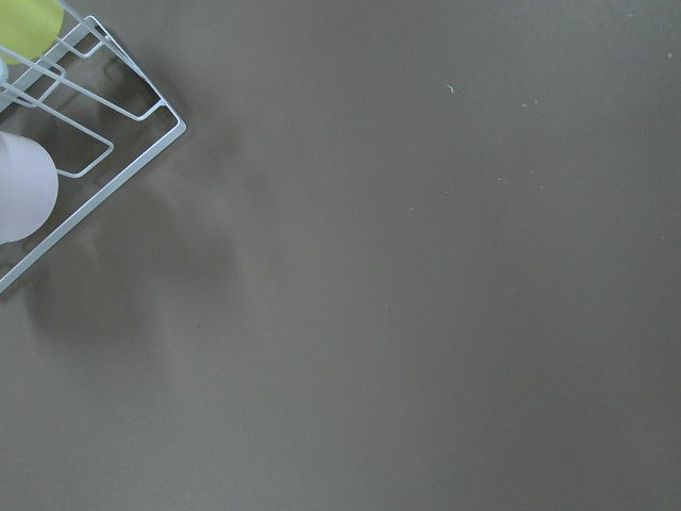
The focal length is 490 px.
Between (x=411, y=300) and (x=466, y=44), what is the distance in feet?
0.719

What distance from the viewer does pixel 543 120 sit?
40.4cm

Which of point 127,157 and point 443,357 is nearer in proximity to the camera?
point 443,357

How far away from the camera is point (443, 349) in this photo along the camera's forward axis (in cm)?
39.7

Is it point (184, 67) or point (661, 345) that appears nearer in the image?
point (661, 345)

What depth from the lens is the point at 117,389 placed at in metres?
0.418

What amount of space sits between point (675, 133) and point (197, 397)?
1.454 feet

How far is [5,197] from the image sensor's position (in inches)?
12.29

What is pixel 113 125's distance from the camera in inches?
17.07

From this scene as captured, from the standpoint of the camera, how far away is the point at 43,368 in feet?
1.395

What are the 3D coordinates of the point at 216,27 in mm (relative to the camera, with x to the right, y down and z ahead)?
(-109, -203, 434)

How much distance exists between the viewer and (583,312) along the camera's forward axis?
39.0 centimetres

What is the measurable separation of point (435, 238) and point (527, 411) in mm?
153

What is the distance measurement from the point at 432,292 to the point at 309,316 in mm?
103

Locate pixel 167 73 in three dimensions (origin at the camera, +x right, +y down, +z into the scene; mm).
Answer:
(-152, -162, 435)

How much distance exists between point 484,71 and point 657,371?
0.901 feet

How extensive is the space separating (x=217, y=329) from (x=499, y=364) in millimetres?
231

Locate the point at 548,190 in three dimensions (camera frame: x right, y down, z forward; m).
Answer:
(0.167, -0.055, 0.399)

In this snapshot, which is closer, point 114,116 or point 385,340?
point 385,340

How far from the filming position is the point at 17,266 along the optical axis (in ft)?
1.386

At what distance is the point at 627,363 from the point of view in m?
0.385
